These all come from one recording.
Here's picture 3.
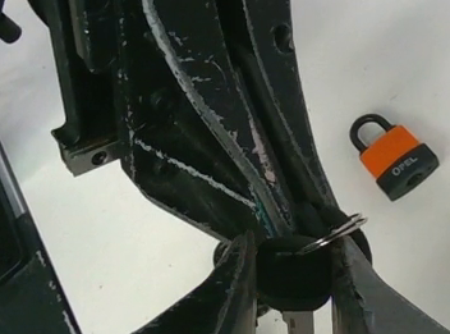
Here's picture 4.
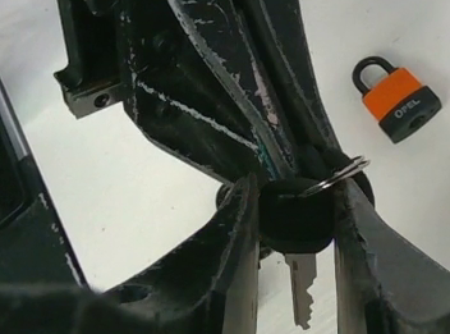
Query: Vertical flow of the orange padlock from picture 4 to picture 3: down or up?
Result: down
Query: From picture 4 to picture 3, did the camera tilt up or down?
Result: up
